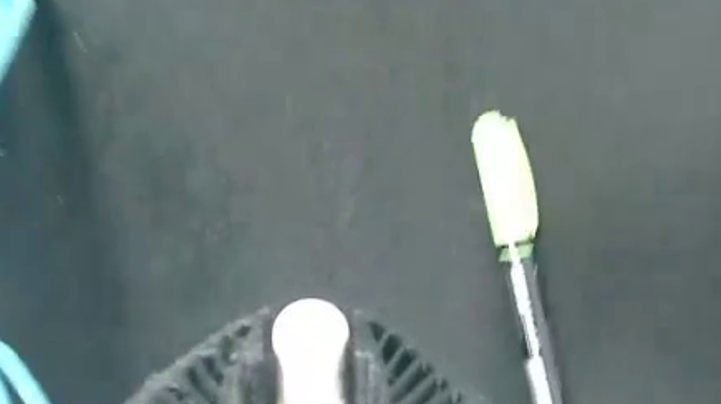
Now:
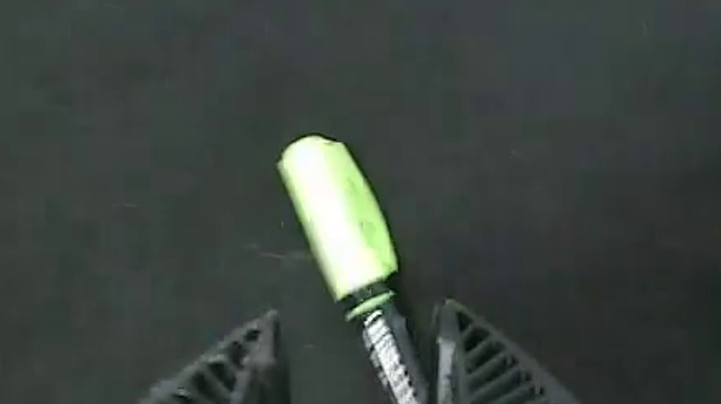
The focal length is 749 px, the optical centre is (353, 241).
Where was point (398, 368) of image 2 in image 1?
[527, 302]
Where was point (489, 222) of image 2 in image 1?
[614, 203]
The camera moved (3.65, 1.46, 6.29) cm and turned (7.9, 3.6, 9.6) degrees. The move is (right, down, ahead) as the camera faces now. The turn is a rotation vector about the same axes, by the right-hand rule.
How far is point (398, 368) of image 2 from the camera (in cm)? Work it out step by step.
Same point in image 1: (527, 302)
Lens distortion: small
Corrected for the turn = (527, 302) rotated by (-7.9, -3.6, -9.6) degrees = (497, 379)
Disparity in x = 497 − 398 = 99 px
Pixels from centre = 497 − 353 = 144 px
Depth = (focal length × move right − pixels from centre × move ahead) ÷ disparity = (749 × 3.65 − 144 × 6.29) ÷ 99 = (2733.85 − 905.76) ÷ 99 = 1828.09 ÷ 99 = 18.5 cm
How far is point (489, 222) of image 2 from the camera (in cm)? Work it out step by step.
Same point in image 1: (614, 203)
Lens distortion: small
Corrected for the turn = (614, 203) rotated by (-7.9, -3.6, -9.6) degrees = (561, 267)
Disparity in x = 561 − 489 = 72 px
Pixels from centre = 561 − 353 = 208 px
Depth = (focal length × move right − pixels from centre × move ahead) ÷ disparity = (749 × 3.65 − 208 × 6.29) ÷ 72 = (2733.85 − 1308.32) ÷ 72 = 1425.53 ÷ 72 = 19.8 cm
